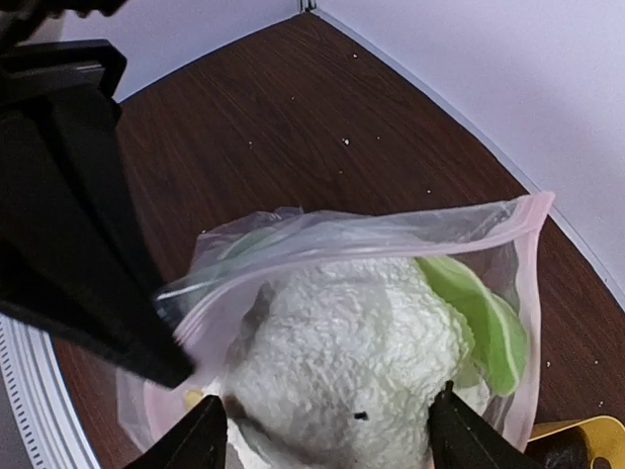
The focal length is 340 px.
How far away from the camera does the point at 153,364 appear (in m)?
0.075

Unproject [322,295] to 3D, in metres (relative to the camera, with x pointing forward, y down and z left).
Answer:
(0.098, 0.018, -0.003)

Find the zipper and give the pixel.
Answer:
(418, 217)

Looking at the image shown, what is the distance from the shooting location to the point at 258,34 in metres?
0.621

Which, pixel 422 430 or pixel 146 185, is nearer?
pixel 422 430

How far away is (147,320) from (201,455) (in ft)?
0.124

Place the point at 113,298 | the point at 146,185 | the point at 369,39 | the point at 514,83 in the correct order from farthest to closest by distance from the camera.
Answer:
the point at 369,39
the point at 146,185
the point at 514,83
the point at 113,298

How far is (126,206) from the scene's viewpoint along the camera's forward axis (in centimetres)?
7.6

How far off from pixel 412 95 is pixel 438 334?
1.706 feet

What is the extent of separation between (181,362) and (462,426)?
71 mm

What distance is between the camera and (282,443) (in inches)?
3.43

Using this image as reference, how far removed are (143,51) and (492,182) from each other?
664mm

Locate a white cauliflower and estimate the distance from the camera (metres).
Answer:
(347, 365), 0.089 metres

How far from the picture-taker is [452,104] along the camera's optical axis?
20.25 inches

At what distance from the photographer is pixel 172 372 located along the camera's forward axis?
76 mm

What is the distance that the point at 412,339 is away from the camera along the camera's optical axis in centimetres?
9.1

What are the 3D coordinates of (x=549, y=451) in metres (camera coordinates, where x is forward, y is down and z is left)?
(0.239, 0.221, -0.237)

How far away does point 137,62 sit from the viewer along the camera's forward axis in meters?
0.558

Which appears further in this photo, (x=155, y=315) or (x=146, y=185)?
(x=146, y=185)
